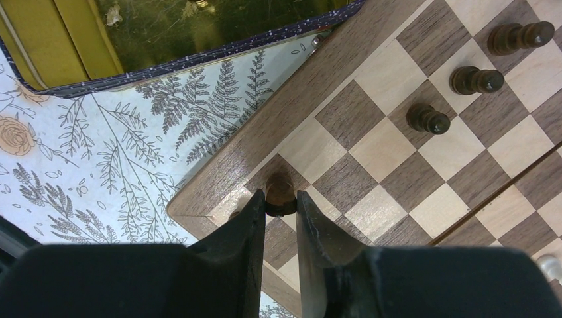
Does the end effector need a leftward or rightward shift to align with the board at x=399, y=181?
right
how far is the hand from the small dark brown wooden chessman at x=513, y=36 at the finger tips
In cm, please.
14.3
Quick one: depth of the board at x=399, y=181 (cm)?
18.1
